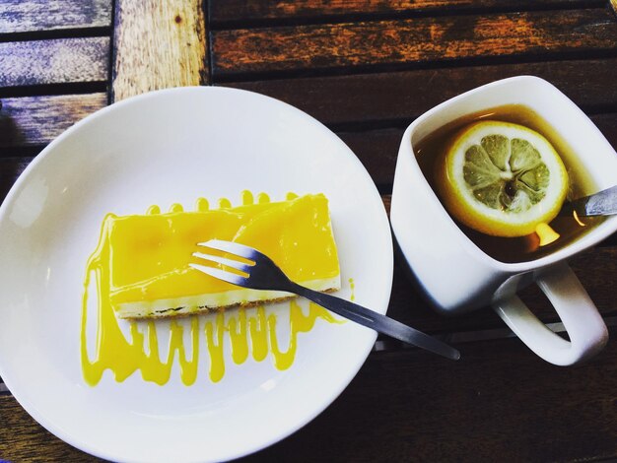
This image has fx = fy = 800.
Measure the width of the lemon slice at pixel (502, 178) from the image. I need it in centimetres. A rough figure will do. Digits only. 6
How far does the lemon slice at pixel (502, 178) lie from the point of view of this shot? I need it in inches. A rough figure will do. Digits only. 15
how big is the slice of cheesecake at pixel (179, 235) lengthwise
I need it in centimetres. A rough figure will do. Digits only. 11
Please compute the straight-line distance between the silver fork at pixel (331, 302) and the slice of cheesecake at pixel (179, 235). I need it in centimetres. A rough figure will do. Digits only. 8
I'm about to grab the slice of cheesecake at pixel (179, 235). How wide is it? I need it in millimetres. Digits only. 47
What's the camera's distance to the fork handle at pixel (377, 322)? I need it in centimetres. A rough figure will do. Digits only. 38
